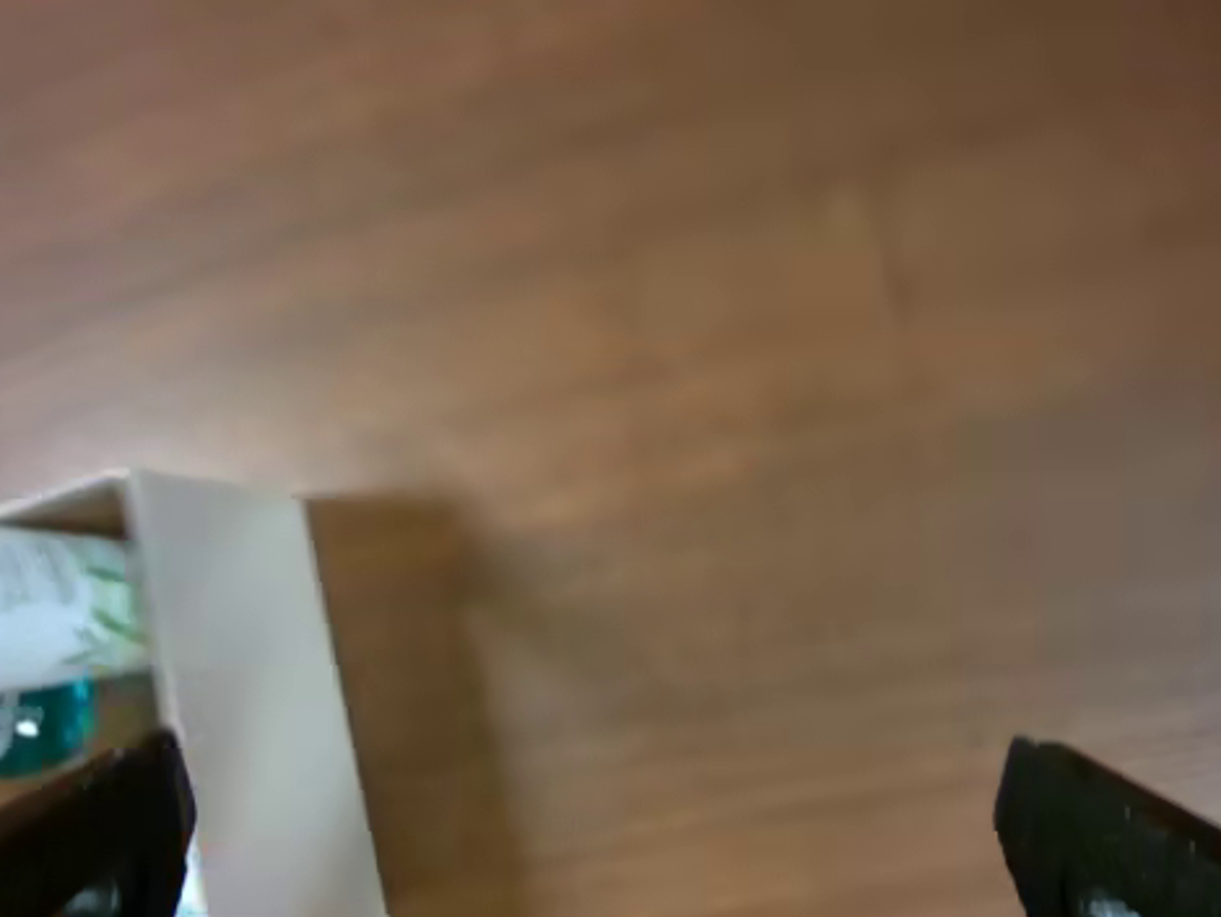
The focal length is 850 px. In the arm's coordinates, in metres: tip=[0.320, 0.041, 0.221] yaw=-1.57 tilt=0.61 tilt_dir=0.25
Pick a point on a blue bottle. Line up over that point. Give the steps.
Blue bottle: at (3, 736)
Where the gripper would land: (722, 654)
Offset right in the picture ≈ -0.275 m
Offset up in the picture ≈ -0.034 m
Picture right, in the arm's axes = (cos(yaw), sin(yaw)) = (cos(-1.57), sin(-1.57)) = (0.001, -1.000)
Picture up, in the arm's axes = (-sin(yaw), cos(yaw)) = (1.000, 0.001)
Move = offset right × picture right + offset up × picture up = -0.275 × (0.001, -1.000) + (-0.034) × (1.000, 0.001) = (-0.034, 0.275) m
Target = tip + move = (0.320, 0.041) + (-0.034, 0.275) = (0.286, 0.316) m
Distance to move = √((-0.034)² + 0.275²) = 0.277 m
Lined up already (within 0.02 m)? 0.277 ≥ 0.02, so no
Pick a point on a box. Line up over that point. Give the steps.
Box: at (245, 692)
Where the gripper would land: (722, 654)
Offset right in the picture ≈ -0.158 m
Offset up in the picture ≈ -0.012 m
Picture right, in the arm's axes = (cos(yaw), sin(yaw)) = (cos(-1.57), sin(-1.57)) = (0.001, -1.000)
Picture up, in the arm's axes = (-sin(yaw), cos(yaw)) = (1.000, 0.001)
Move = offset right × picture right + offset up × picture up = -0.158 × (0.001, -1.000) + (-0.012) × (1.000, 0.001) = (-0.012, 0.158) m
Target = tip + move = (0.320, 0.041) + (-0.012, 0.158) = (0.308, 0.199) m
Distance to move = √((-0.012)² + 0.158²) = 0.158 m
Lined up already (within 0.02 m)? 0.158 ≥ 0.02, so no
